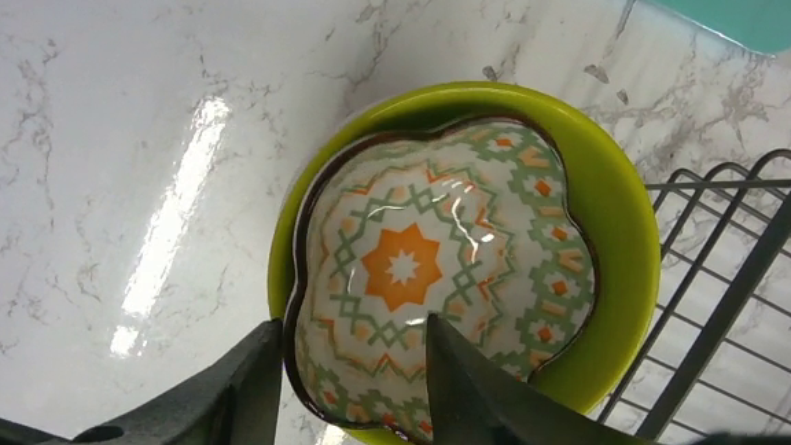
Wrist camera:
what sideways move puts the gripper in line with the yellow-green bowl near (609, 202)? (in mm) 76 millimetres right.
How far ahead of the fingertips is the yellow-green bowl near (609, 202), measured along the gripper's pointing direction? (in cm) 3.5 centimetres.
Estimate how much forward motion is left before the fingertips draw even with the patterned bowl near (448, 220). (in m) 0.017 metres.
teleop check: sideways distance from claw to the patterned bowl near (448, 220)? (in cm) 2.5 centimetres right.
